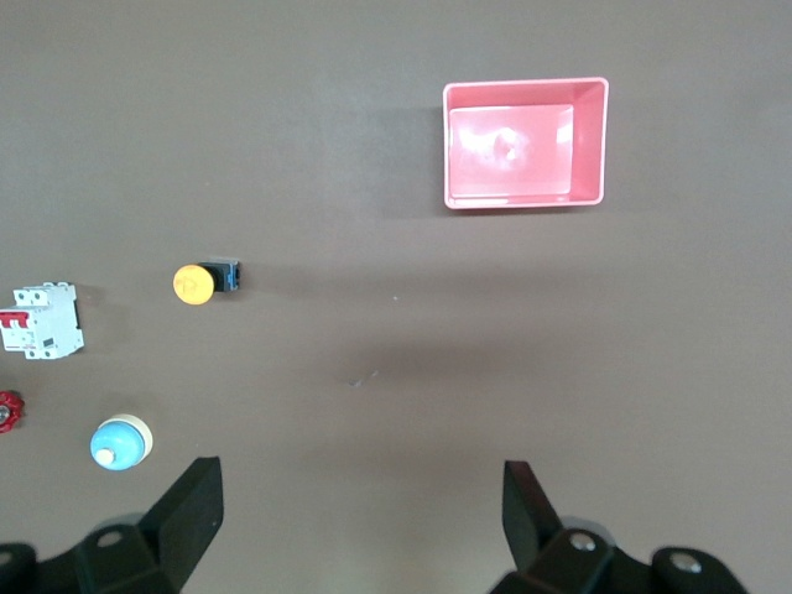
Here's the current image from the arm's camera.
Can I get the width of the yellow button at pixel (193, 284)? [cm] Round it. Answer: My estimate is 4 cm.
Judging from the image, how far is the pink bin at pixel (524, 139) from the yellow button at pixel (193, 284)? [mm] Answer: Around 360 mm.
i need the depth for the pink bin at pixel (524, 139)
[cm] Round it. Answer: It's roughly 49 cm from the lens.
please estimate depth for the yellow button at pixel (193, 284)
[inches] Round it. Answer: Roughly 18 in from the viewpoint.
